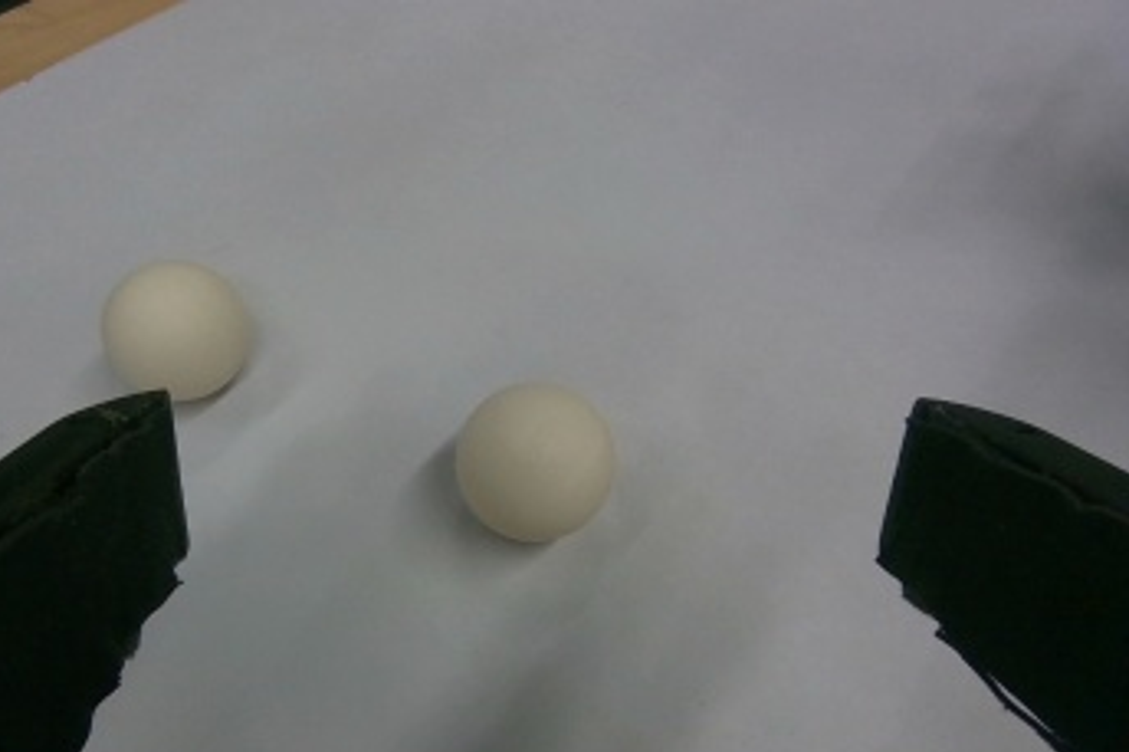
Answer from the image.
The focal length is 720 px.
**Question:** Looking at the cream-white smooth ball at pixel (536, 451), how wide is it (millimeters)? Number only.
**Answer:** 38

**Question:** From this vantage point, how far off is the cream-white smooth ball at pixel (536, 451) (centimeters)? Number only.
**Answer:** 16.5

